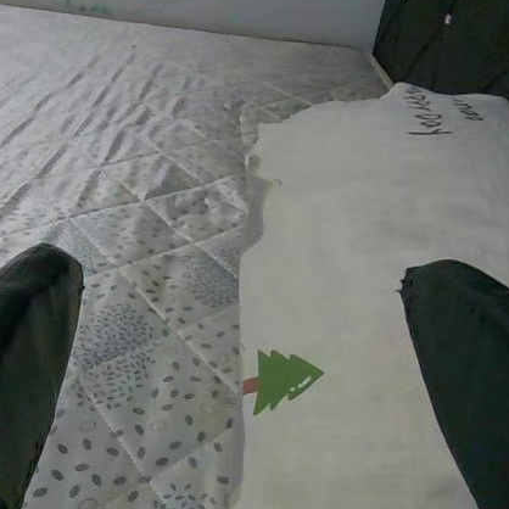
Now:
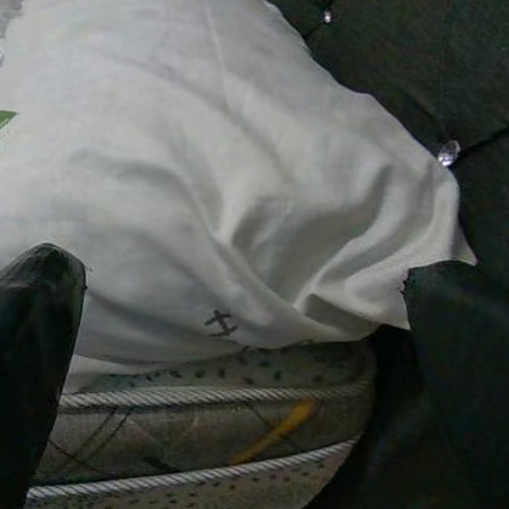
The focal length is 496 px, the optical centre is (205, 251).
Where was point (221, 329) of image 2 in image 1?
out of view
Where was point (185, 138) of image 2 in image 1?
out of view
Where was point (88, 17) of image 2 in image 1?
[383, 216]
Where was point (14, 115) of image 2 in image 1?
[317, 373]
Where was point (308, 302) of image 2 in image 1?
out of view
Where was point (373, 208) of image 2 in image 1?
out of view
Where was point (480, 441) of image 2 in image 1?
on the gripper
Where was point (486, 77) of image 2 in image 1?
out of view
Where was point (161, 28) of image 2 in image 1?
[498, 244]
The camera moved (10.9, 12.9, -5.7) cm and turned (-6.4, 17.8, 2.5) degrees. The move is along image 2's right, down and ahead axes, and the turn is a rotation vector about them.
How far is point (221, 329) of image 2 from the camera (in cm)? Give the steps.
In image 1: out of view, so can't triangulate
Depth ≈ 30.6 cm
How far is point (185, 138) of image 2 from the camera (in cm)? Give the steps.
In image 1: out of view, so can't triangulate
Depth ≈ 29.9 cm
